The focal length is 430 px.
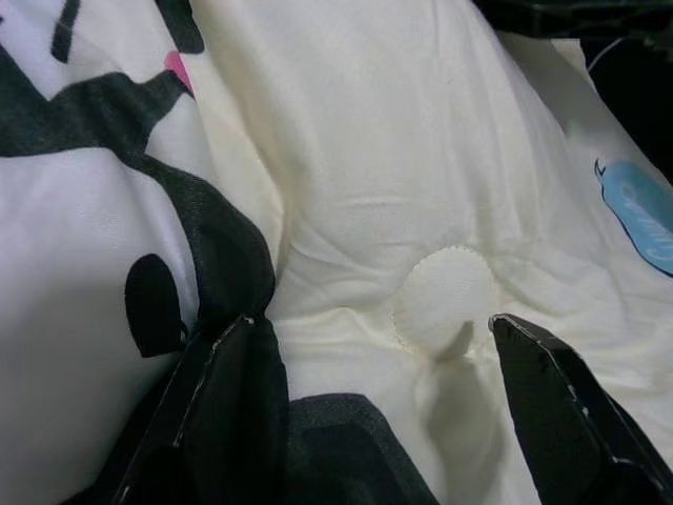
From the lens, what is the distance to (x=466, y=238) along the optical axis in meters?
0.13

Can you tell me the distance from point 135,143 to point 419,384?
9.5cm

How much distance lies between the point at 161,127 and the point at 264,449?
7.3cm

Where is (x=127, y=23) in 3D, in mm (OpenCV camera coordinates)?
(-45, -49, 90)

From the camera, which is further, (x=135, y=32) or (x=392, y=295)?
(x=392, y=295)

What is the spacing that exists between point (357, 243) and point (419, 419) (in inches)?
2.06

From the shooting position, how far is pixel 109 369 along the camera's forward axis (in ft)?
0.24

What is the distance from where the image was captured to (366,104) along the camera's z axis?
108 millimetres

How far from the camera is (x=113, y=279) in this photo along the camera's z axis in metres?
0.07

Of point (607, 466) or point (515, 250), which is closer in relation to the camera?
point (607, 466)

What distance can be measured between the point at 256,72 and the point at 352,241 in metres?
0.05

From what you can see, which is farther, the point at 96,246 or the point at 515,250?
the point at 515,250

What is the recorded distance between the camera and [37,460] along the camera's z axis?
68mm

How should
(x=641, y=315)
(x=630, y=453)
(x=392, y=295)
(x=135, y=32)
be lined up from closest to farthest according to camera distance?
(x=630, y=453)
(x=135, y=32)
(x=392, y=295)
(x=641, y=315)

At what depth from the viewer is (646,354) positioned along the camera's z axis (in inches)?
5.93

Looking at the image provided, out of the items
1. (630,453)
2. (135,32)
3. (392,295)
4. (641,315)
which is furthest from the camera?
(641,315)

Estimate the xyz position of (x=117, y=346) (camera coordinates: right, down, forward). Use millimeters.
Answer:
(-38, 16, 74)

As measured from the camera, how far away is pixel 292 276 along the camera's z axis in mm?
109

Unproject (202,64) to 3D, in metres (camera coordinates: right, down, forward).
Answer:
(-0.033, -0.046, 0.103)

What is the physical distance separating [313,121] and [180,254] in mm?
44

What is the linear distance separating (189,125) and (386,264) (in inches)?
2.37

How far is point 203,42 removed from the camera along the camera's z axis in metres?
0.10

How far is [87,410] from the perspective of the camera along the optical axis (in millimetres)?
72
